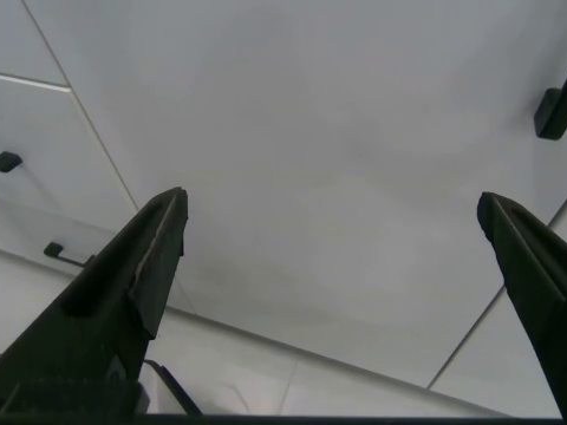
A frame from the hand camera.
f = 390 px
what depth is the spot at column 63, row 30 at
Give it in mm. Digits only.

297

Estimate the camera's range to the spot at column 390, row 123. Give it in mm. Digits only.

262

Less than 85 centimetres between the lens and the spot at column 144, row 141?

Yes

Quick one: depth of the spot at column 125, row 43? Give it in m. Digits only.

0.288

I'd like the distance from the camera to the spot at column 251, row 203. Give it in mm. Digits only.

383

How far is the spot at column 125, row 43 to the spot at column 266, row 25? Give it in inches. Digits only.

4.5

